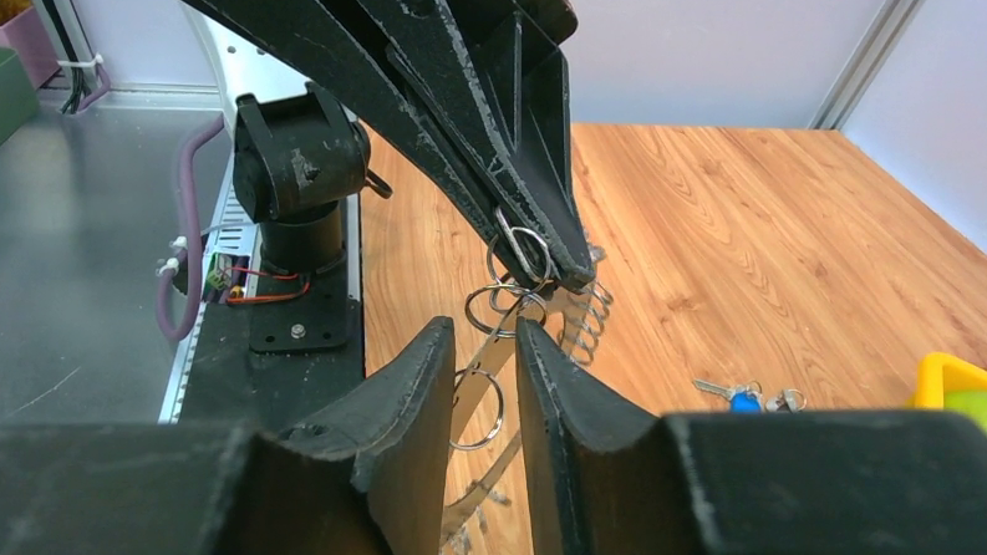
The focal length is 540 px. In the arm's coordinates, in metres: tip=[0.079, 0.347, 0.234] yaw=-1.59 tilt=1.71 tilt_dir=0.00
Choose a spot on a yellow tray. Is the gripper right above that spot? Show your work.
Yellow tray: pixel (949, 375)
Where the gripper would land: below the picture
Gap right in the picture ~ 0.366 m
Gap up in the picture ~ 0.138 m
Picture right, in the arm's axes = (cos(yaw), sin(yaw)) = (cos(-1.59), sin(-1.59)) = (-0.019, -1.000)
Picture up, in the arm's axes = (-sin(yaw), cos(yaw)) = (1.000, -0.019)
Move = gap right * picture right + gap up * picture up = 0.366 * (-0.019, -1.000) + 0.138 * (1.000, -0.019) = (0.131, -0.369) m
Goal = tip + move = (0.079, 0.347) + (0.131, -0.369) = (0.210, -0.022) m
Length of the move = sqrt(0.131**2 + (-0.369)**2) = 0.392 m
Lined up (within 0.02 m)? 0.392 >= 0.02, so no
